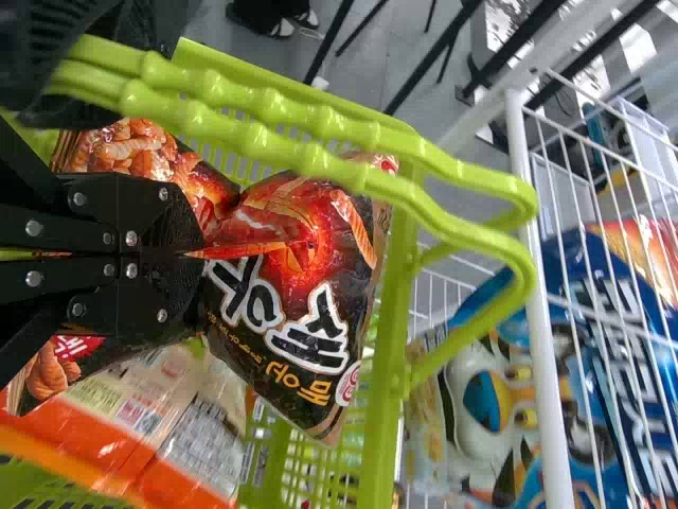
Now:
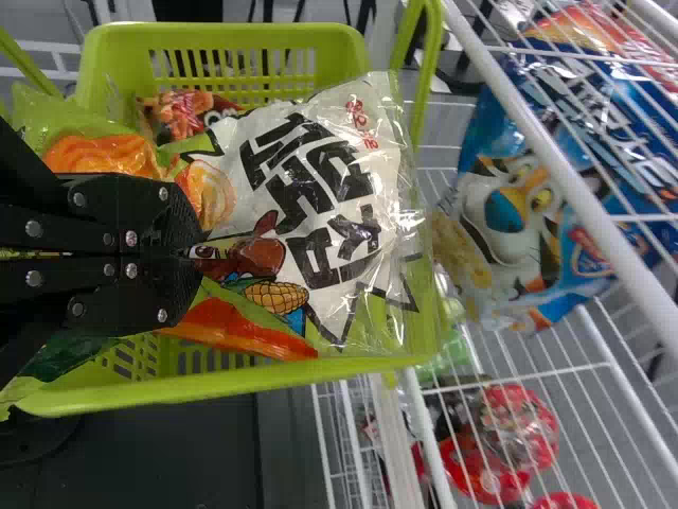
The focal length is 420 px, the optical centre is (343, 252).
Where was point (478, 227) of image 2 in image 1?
[453, 396]
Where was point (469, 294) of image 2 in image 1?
[414, 449]
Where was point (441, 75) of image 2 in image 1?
[491, 123]
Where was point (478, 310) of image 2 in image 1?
[416, 469]
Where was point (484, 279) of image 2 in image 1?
[435, 451]
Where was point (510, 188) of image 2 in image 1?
[502, 381]
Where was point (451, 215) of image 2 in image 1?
[432, 362]
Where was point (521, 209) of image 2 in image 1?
[504, 411]
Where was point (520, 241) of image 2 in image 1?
[488, 443]
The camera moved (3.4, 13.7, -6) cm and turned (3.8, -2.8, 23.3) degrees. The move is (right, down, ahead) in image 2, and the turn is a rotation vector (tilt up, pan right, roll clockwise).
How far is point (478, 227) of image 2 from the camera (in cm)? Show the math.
Same point in image 1: (453, 396)
Lens distortion: small
With the camera's turn undone = (453, 396) rotated by (-3.8, 2.8, -23.3) degrees = (533, 368)
Disparity in y = 368 - 227 = 141 px
Pixels from centre = 368 - 252 = 116 px
Depth = (focal length · move down - pixels from centre · move ahead) / disparity = (420 · 13.7 - 116 · (-6)) / 141 = (5754 - (-696)) / 141 = 6450 / 141 = 45.7 cm
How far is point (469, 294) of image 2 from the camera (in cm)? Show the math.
Same point in image 1: (414, 449)
Lens distortion: small
With the camera's turn undone = (414, 449) rotated by (-3.8, 2.8, -23.3) degrees = (519, 435)
Disparity in y = 435 - 294 = 141 px
Pixels from centre = 435 - 252 = 183 px
Depth = (focal length · move down - pixels from centre · move ahead) / disparity = (420 · 13.7 - 183 · (-6)) / 141 = (5754 - (-1098)) / 141 = 6852 / 141 = 48.6 cm
